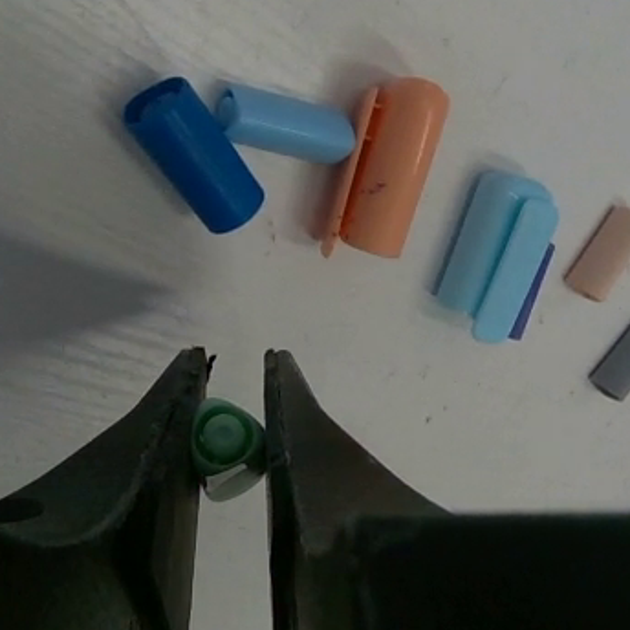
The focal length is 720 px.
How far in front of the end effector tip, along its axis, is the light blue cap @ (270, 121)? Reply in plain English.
Counting only the direction the gripper points, the light blue cap @ (270, 121) is ahead of the jaw tips by 3.7 centimeters.

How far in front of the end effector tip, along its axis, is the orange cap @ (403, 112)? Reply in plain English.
Counting only the direction the gripper points, the orange cap @ (403, 112) is ahead of the jaw tips by 4.4 centimeters.

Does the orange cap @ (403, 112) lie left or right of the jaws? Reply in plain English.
With respect to the fingers, the orange cap @ (403, 112) is located on the right.

